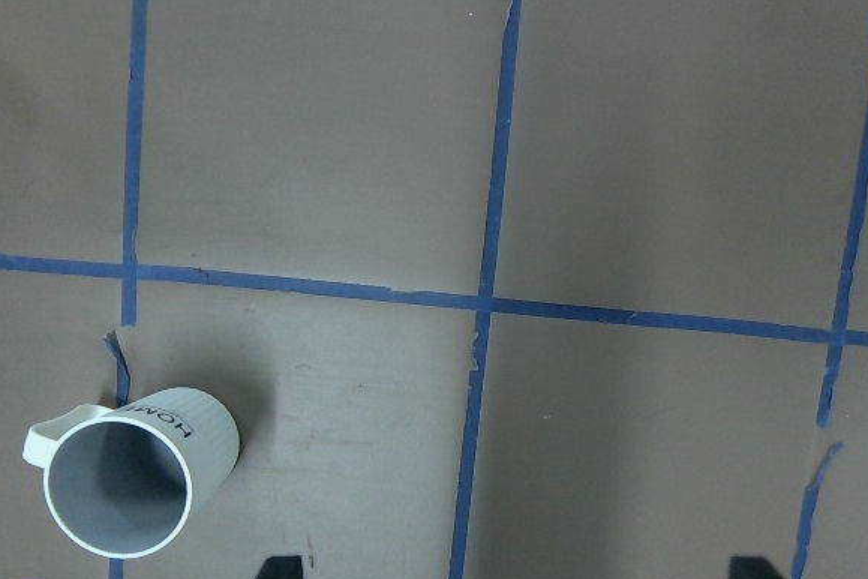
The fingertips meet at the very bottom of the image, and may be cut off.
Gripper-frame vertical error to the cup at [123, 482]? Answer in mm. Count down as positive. 78
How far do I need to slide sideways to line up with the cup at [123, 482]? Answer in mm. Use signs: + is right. -233
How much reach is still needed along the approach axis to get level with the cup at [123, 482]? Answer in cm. 28.6
